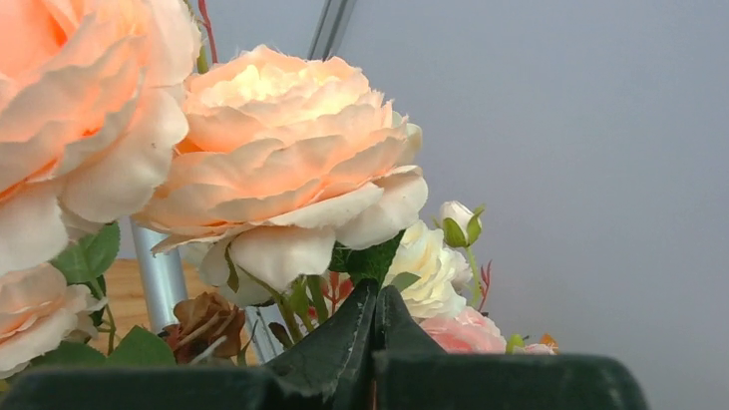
Input: For the peach rose at [86, 60] to be deleted by the crop, which half of the frame should be trimmed off, right or left?
Output: Left.
Input: Suppose you tipped the photo onto its side so its top edge faced right. Which of the peach rose at [86, 60] or the bud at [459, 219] would sit nearer the right edge?
Output: The peach rose.
Input: Suppose the picture is reflected across a vertical line. Would the peach rose at [86, 60] then sit to the left or right of the bud?
Output: Right.
Input: Using a heat-style depth colormap where near is light and far is dark, would the bud or the peach rose at [86, 60] be the lighter patch? Answer the bud or the peach rose at [86, 60].
Output: The peach rose.
Input: If this photo were flipped upside down, would the peach rose at [86, 60] appear above the bud?
Output: No.
